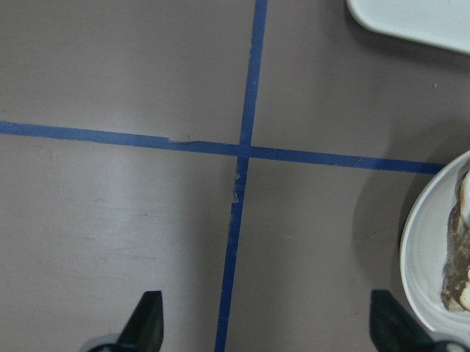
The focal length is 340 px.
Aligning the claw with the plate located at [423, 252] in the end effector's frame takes 15.4 cm to the right and 2.7 cm down.
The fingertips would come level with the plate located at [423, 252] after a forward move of 14.5 cm.
